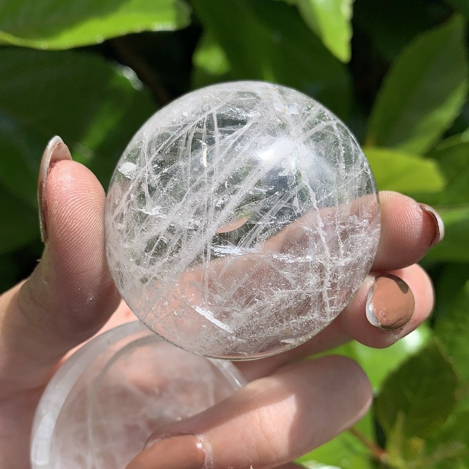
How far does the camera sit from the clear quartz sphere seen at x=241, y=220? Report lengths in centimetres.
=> ~14.2 cm
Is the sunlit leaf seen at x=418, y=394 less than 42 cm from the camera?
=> yes
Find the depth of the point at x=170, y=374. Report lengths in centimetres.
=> ~19.8 cm
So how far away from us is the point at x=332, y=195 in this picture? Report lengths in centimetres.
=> ~14.8 cm
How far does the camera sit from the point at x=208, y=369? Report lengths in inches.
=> ~7.8 in
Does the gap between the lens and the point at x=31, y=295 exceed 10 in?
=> no
